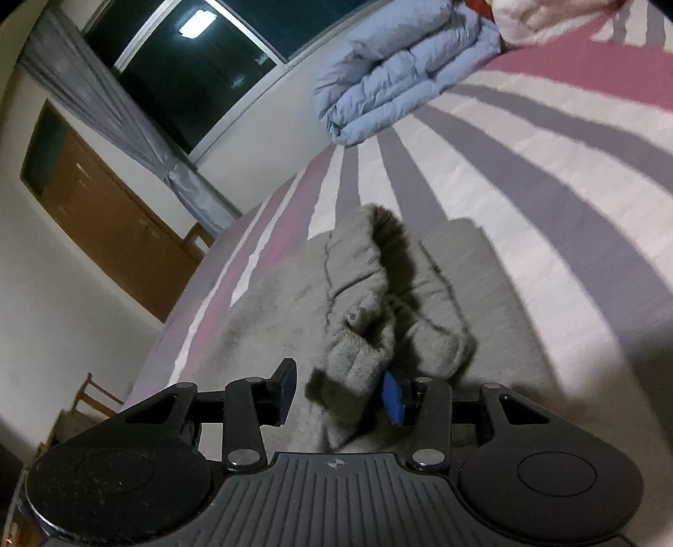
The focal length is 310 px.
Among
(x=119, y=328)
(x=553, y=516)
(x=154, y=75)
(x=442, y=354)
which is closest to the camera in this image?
(x=553, y=516)

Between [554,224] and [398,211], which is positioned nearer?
[554,224]

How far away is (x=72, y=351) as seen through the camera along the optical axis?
1.61 meters

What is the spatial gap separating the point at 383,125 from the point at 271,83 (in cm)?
108.8

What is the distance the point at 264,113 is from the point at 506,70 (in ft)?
4.44

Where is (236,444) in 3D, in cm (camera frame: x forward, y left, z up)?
(6.1, 2.2, -3.4)

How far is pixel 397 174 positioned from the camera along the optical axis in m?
0.45

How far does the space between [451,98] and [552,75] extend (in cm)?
23.7

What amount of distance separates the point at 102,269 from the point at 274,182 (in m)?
1.64

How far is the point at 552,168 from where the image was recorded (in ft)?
0.75

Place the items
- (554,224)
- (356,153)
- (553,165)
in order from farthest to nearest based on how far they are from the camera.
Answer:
(356,153), (553,165), (554,224)

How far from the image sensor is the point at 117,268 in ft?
6.57

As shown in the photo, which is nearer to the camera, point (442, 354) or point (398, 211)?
point (442, 354)

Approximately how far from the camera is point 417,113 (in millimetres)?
619

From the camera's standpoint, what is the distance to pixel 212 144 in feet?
5.17

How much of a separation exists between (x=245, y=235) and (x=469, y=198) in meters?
0.81

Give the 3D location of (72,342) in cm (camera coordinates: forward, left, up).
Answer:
(163.6, 190.0, -38.0)

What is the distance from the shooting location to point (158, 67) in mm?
1294

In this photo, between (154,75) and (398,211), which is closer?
(398,211)

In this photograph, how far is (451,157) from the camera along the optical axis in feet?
1.21

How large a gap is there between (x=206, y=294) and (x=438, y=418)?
0.86 m

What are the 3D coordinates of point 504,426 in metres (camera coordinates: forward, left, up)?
(0.063, -0.040, -0.033)

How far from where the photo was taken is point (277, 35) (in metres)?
1.24
